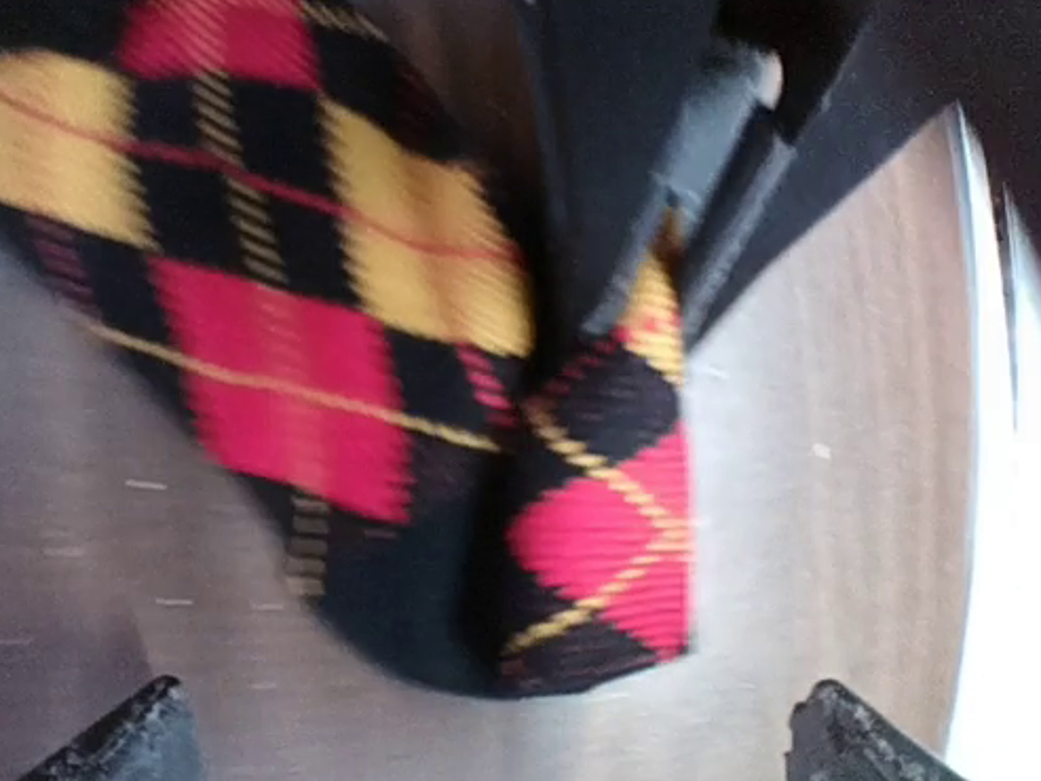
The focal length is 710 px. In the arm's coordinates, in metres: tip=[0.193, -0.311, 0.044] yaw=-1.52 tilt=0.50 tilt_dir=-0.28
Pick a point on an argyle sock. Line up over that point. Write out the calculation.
Argyle sock: pixel (169, 115)
Spot straight below the gripper: (465, 658)
Gap right in the image ≈ -0.055 m
Gap up in the image ≈ 0.097 m
Image right, in the arm's axes = (cos(yaw), sin(yaw)) = (cos(-1.52), sin(-1.52)) = (0.051, -0.999)
Image up, in the arm's axes = (-sin(yaw), cos(yaw)) = (0.999, 0.051)
Move = gap right × image right + gap up × image up = -0.055 × (0.051, -0.999) + 0.097 × (0.999, 0.051) = (0.094, 0.060) m
New position = tip + move = (0.193, -0.311) + (0.094, 0.060) = (0.287, -0.251) m
Length of the move = √(0.094² + 0.060²) = 0.112 m
Lined up to begin with (within 0.02 m)? 0.112 ≥ 0.02, so no
